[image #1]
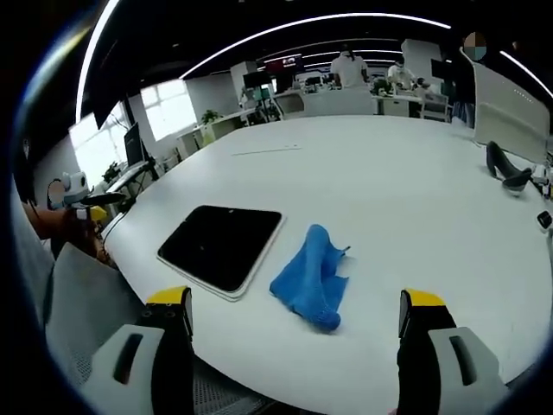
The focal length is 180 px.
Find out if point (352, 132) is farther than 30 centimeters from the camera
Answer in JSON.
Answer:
{"answer": true}
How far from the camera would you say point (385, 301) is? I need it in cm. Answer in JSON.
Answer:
{"answer_cm": 16}
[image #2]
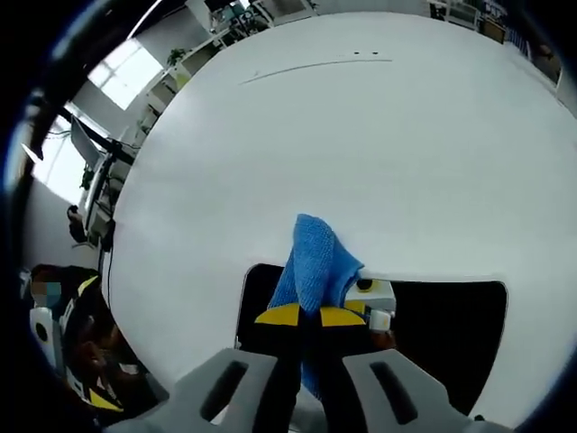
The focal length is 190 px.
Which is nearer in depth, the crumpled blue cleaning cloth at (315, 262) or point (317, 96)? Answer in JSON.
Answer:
{"answer": "crumpled blue cleaning cloth at (315, 262)"}
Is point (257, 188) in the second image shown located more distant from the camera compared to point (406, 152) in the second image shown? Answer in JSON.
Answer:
{"answer": true}
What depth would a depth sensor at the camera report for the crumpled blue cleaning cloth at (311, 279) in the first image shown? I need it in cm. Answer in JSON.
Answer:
{"answer_cm": 17}
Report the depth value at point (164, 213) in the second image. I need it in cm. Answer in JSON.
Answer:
{"answer_cm": 24}
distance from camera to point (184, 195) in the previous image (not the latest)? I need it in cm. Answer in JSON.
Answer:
{"answer_cm": 49}
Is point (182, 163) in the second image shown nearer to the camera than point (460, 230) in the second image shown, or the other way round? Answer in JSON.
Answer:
{"answer": "point (460, 230) in the second image shown"}
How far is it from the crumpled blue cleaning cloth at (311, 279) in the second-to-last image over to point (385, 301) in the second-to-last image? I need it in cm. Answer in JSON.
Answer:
{"answer_cm": 9}
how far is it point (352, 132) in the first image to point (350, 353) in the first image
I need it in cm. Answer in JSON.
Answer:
{"answer_cm": 71}
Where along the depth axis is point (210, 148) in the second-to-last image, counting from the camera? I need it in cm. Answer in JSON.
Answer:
{"answer_cm": 97}
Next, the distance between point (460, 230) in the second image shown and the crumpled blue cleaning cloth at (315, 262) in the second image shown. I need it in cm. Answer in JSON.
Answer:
{"answer_cm": 12}
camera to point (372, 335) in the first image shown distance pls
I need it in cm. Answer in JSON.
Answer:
{"answer_cm": 13}
